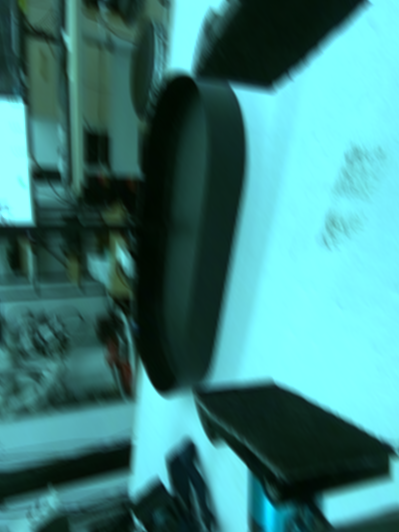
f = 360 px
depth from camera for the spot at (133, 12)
The spot at (133, 12) sits about 4.4 feet away.

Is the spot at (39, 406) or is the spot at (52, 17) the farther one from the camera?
The spot at (39, 406).

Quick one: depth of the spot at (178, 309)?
Maybe 1.3 feet.

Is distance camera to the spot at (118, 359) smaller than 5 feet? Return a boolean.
False

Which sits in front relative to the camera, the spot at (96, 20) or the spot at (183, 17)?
Pretty sure it's the spot at (183, 17).

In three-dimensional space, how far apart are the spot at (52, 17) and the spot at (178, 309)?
Estimated: 7.1 feet.

